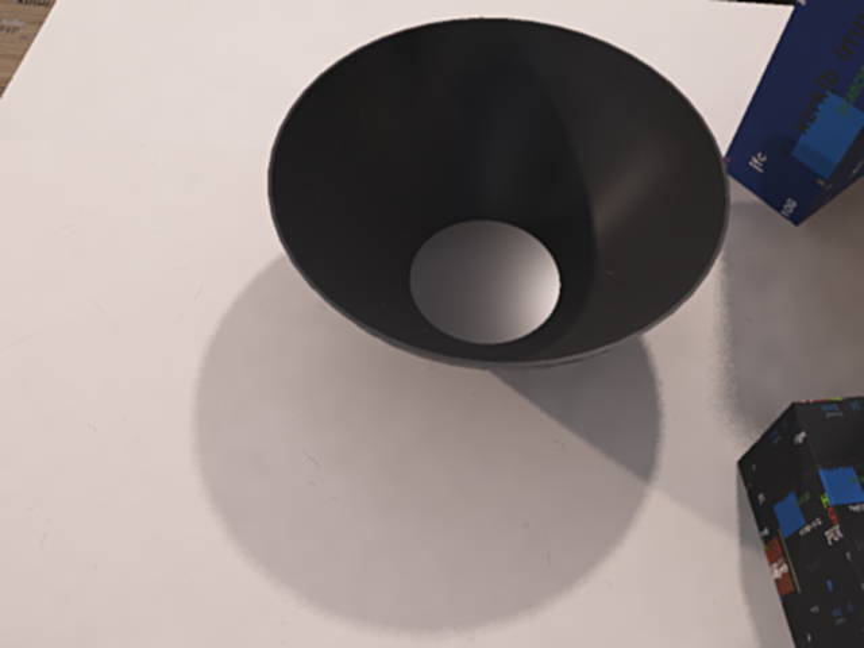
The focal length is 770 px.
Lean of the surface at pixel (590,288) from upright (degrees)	39
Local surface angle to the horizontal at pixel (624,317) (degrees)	56
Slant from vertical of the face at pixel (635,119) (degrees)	29
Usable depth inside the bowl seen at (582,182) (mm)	72
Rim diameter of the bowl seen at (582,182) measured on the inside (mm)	163
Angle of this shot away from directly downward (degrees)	31
